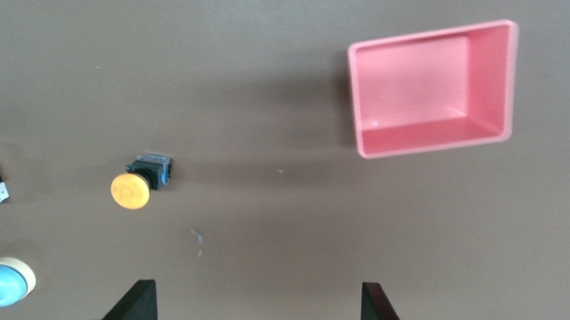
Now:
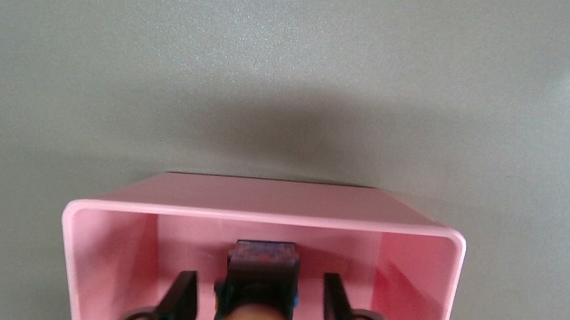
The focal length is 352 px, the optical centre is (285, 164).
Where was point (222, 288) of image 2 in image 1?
moved
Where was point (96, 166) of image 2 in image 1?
[314, 52]
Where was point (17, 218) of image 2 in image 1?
[277, 89]
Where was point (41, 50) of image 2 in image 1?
out of view
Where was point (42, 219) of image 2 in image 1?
[289, 87]
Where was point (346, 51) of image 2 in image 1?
out of view
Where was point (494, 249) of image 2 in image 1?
[526, 48]
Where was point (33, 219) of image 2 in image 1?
[285, 88]
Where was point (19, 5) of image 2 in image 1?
out of view
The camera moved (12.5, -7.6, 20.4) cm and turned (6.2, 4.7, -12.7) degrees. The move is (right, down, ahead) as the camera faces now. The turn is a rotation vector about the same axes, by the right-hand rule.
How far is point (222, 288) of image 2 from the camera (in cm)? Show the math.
Match in image 1: it moved, so can't triangulate
Estimated depth ≈ 14.9 cm
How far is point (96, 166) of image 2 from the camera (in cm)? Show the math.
Match in image 1: (314, 52)
Lens distortion: small
With the camera's turn undone = (314, 52) rotated by (-6.2, -4.7, 12.7) degrees = (304, 99)
Disparity in x = 304 − 96 = 208 px
Pixels from centre = 304 − 285 = 19 px
Depth = (focal length × move right − pixels from centre × move ahead) ÷ disparity = (352 × 12.5 − 19 × 20.4) ÷ 208 = (4400 − 387.6) ÷ 208 = 4012.4 ÷ 208 = 19.3 cm
